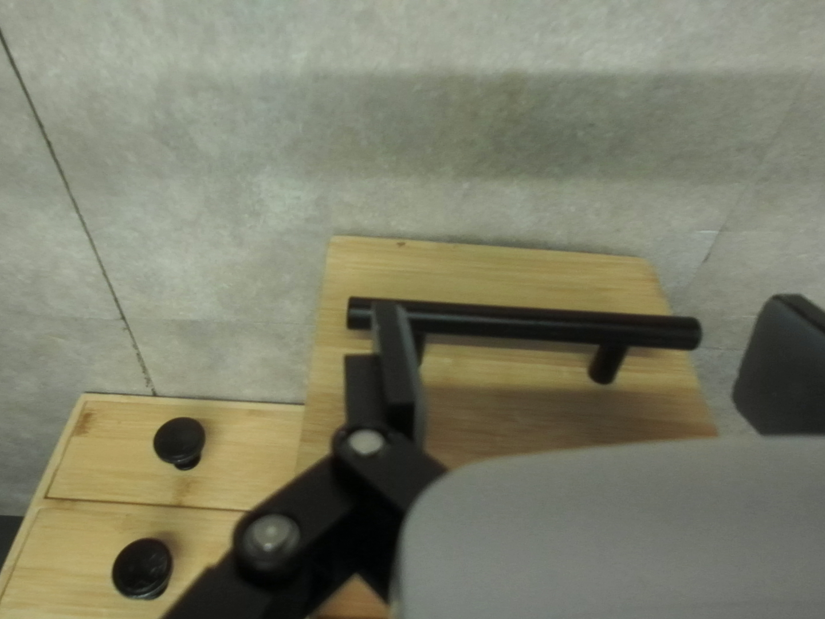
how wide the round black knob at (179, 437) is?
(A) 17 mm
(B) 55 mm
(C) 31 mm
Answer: C
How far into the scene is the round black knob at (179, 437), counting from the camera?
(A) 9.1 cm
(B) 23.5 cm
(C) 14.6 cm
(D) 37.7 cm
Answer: D
